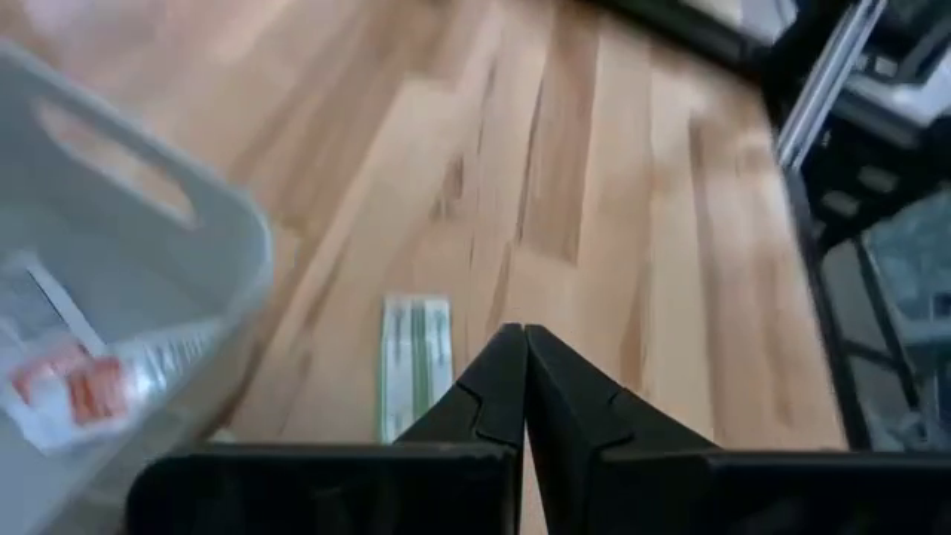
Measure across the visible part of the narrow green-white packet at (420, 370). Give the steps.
Physical size ≈ 3.1 cm
Edge pixels: (381, 370), (452, 370)
Size in the image = 452 - 381 = 71 px
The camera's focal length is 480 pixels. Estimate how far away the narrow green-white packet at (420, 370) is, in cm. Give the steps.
Depth = focal length × physical size / size in the image = 480 × 3.1 / 71 = 21.0 cm
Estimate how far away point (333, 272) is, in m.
0.22
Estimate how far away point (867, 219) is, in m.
0.55
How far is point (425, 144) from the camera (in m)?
0.28
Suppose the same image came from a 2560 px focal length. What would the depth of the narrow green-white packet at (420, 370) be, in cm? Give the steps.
Depth = focal length × physical size / size in the image = 2560 × 3.1 / 71 = 111.8 cm
